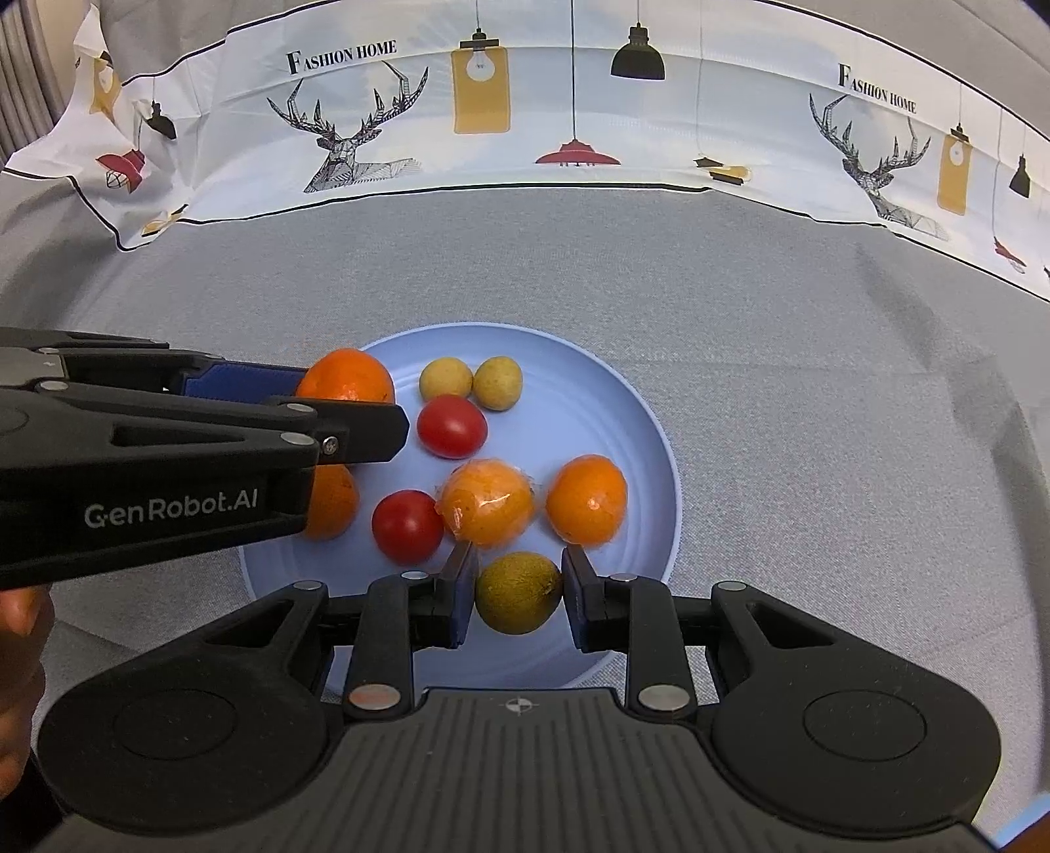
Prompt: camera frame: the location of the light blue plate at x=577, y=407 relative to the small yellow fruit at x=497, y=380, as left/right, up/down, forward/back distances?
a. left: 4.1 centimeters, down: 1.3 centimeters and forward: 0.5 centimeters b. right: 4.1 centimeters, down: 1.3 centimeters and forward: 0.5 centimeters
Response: b

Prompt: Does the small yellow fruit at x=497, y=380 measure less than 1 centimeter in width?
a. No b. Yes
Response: a

